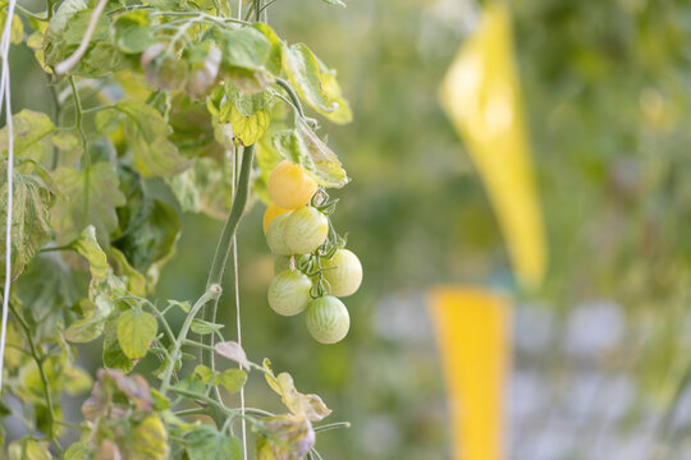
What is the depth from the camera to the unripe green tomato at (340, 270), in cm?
108.5
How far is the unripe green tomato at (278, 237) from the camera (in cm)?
108.1
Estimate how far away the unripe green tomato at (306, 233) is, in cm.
105.4
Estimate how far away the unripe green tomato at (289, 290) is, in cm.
107.4
